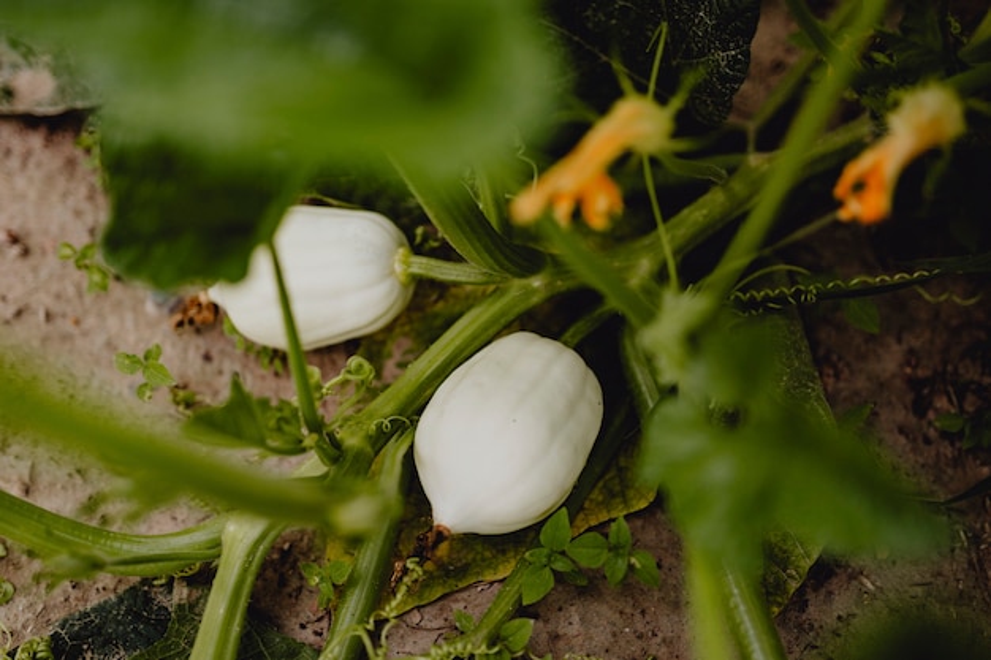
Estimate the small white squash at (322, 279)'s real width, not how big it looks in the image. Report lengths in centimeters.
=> 8.2cm wide.
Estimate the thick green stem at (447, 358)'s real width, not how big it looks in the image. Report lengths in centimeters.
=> 1.8cm wide.
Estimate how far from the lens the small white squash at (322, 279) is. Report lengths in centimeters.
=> The camera is 90.9cm from the small white squash at (322, 279).
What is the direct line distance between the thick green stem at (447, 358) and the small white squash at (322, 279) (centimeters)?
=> My estimate is 8.5cm.
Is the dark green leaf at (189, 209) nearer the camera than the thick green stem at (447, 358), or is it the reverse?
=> The dark green leaf is in front.
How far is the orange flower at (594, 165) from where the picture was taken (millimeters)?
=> It's roughly 617mm from the lens.
